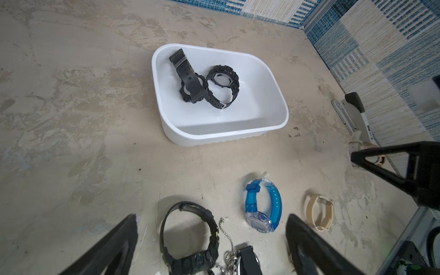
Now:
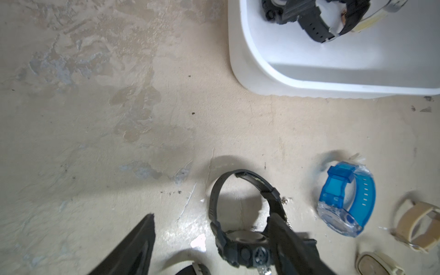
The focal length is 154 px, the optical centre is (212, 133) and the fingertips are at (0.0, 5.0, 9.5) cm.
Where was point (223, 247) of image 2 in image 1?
[171, 268]
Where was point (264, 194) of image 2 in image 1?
[203, 218]
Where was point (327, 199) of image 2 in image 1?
[249, 208]
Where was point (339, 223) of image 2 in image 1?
[260, 224]
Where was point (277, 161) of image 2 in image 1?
[210, 190]
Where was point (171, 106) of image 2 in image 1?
[121, 168]
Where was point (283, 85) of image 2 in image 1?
[190, 138]
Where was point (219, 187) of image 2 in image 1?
[166, 221]
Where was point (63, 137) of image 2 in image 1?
[18, 215]
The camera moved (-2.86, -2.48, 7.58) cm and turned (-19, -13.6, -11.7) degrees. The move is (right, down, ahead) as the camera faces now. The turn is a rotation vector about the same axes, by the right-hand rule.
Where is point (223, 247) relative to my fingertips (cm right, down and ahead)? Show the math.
In image 1: (171, 268)
Lens distortion: small
Corrected for the turn = (171, 268) rotated by (19, 13.6, 11.7) degrees = (196, 188)
Parallax in y = 188 - 247 = -59 px
Pixels from centre = 188 - 133 = 55 px
Depth = (focal length * move down - pixels from centre * move ahead) / parallax = (154 * (-2.48) - 55 * 7.58) / (-59) = (-381.92 - 416.9) / (-59) = -798.82 / (-59) = 13.5 cm
Right of the camera ≈ 0.9 cm
Down from the camera ≈ 9.4 cm
Offset = (right, down, depth) - fingertips = (0.9, 9.4, 13.5) - (0.0, 5.0, 9.5) = (0.9, 4.4, 4.0) cm
Between the fingers? no
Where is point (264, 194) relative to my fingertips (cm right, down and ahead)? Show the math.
In image 1: (203, 218)
Lens distortion: small
Corrected for the turn = (203, 218) rotated by (19, 13.6, 11.7) degrees = (228, 161)
Parallax in x = 228 - 264 = -36 px
Pixels from centre = 228 - 212 = 16 px
Depth = (focal length * move right - pixels from centre * move ahead) / parallax = (154 * (-2.86) - 16 * 7.58) / (-36) = (-440.44 - 121.28) / (-36) = -561.72 / (-36) = 15.6 cm
Right of the camera ≈ 5.2 cm
Down from the camera ≈ 5.8 cm
Offset = (right, down, depth) - fingertips = (5.2, 5.8, 15.6) - (0.0, 5.0, 9.5) = (5.2, 0.8, 6.1) cm
Between the fingers? no
